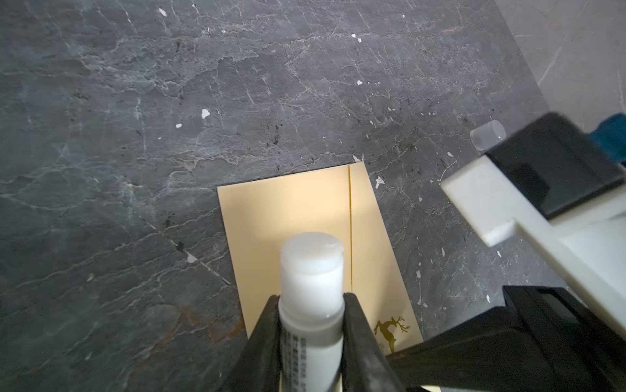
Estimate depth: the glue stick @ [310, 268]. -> About 71 millimetres.
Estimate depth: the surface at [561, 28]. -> About 441 millimetres.
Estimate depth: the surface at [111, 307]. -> About 92 millimetres.
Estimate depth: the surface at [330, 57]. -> About 195 millimetres.
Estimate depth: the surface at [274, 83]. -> About 161 millimetres.
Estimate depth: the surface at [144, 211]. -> About 106 millimetres.
